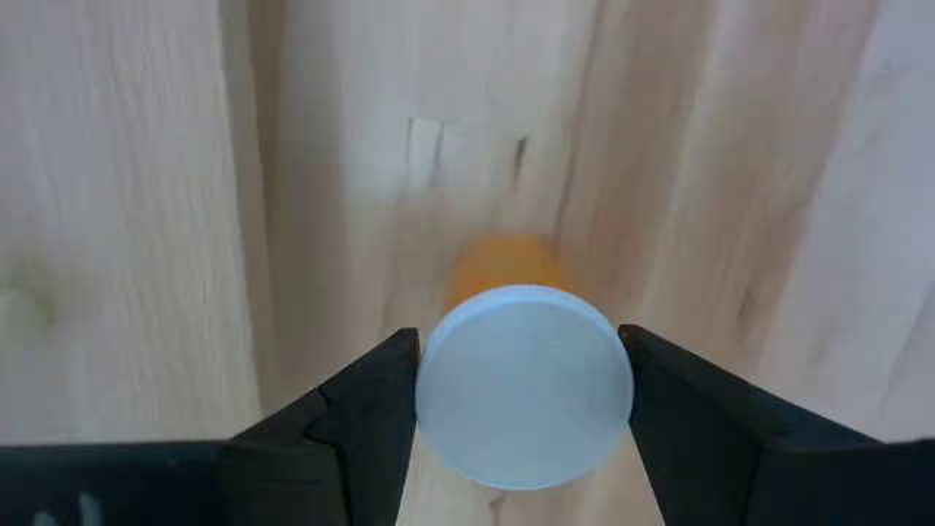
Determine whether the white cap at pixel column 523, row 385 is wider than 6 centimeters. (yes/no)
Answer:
No.
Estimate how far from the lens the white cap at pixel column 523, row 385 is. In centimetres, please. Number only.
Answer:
9.2
